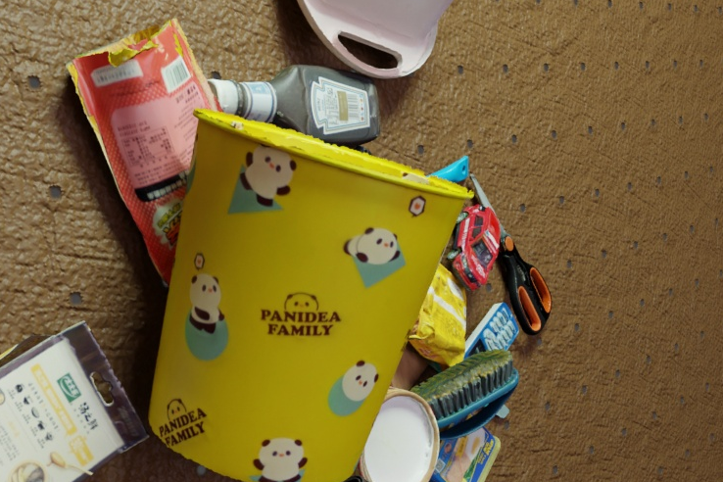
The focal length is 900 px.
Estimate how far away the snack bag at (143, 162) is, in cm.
77.7
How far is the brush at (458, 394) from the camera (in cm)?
96.9
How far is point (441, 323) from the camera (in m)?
0.966
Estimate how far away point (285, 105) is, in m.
0.854
